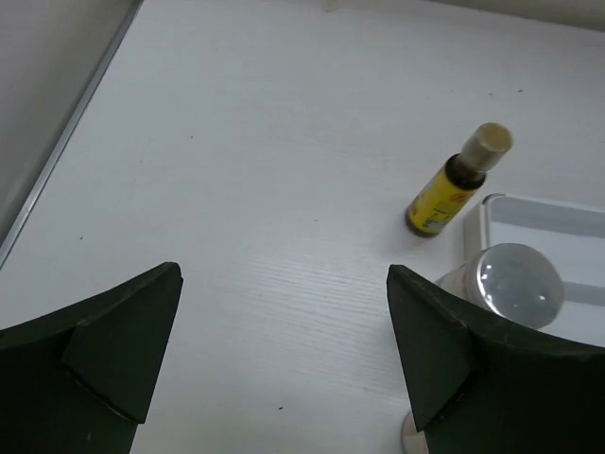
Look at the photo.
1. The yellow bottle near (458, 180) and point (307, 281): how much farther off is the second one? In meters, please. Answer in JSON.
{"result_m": 0.069}
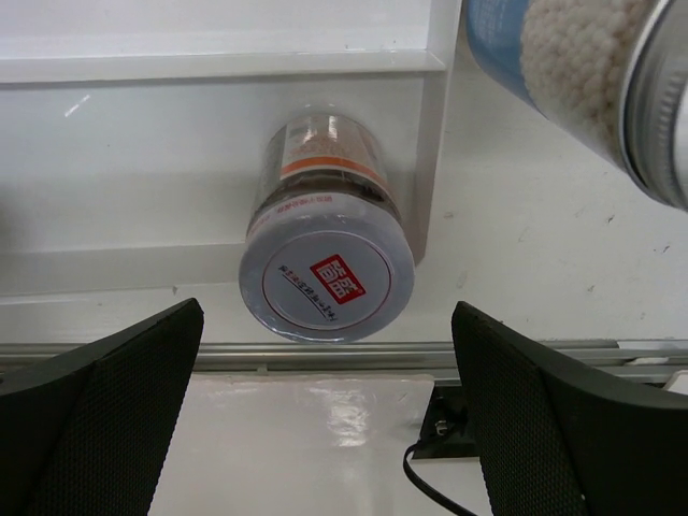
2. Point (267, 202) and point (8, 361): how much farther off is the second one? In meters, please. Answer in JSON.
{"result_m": 0.154}
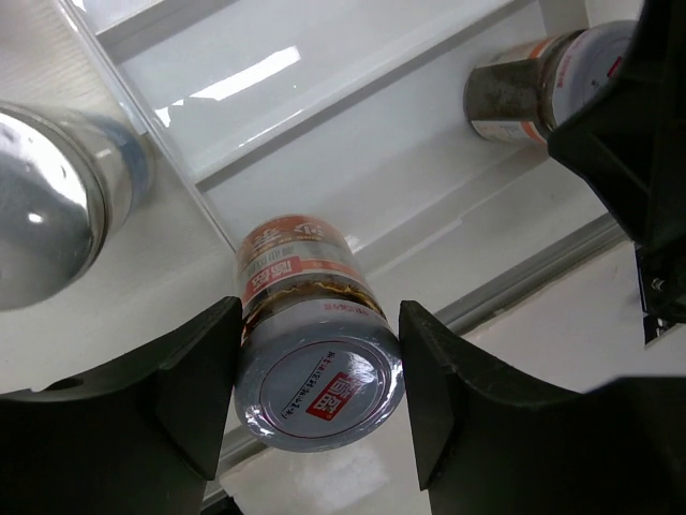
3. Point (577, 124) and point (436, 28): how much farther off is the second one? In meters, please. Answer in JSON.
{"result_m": 0.097}
